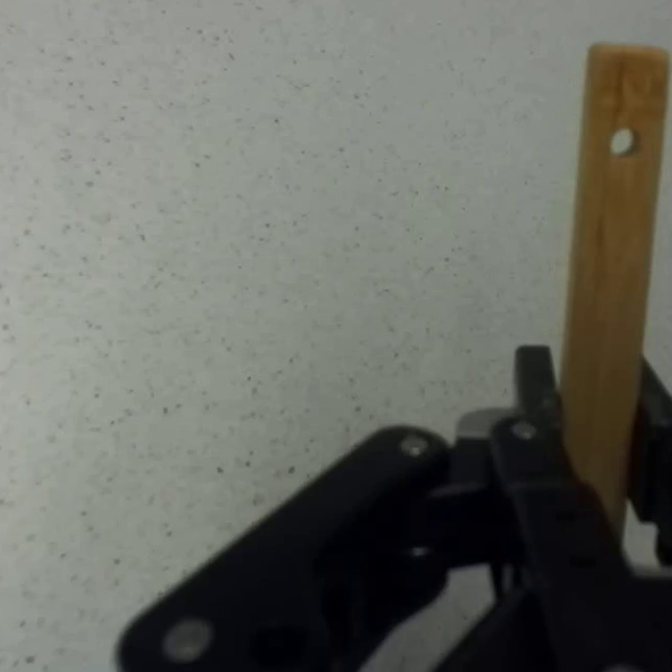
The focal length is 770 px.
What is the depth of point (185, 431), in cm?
27.9
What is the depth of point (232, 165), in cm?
32.8
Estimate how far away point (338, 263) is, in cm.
34.0
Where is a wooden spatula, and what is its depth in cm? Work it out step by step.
Location: (618, 234)
Edge pixels: (568, 285), (648, 292)
Apparent span = √((648 − 568)² + (292 − 285)²) = 80 px
Real span ≈ 1.4 cm
Distance from the camera = focal length × real span ÷ apparent span = 770 × 1.4 ÷ 80 = 13.5 cm
